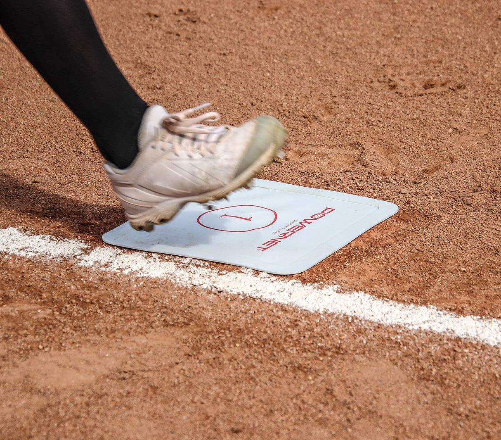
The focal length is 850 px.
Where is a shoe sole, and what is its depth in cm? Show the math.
Pixel: (219, 193)
Edge pixels: (136, 229), (287, 133)
Span in the image = √((287 − 136)² + (229 − 133)²) = 179 px
Physical span ≈ 27.6 cm
Depth = focal length × physical span ÷ span in the image = 850 × 27.6 ÷ 179 = 131.1 cm
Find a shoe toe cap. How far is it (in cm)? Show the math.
Pixel: (262, 141)
Edge pixels: (237, 175), (277, 120)
Span in the image = √((277 − 237)² + (175 − 120)²) = 68 px
Physical span ≈ 10.4 cm
Depth = focal length × physical span ÷ span in the image = 850 × 10.4 ÷ 68 = 130.0 cm
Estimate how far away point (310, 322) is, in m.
1.230
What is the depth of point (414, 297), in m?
1.273
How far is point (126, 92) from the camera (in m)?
1.289
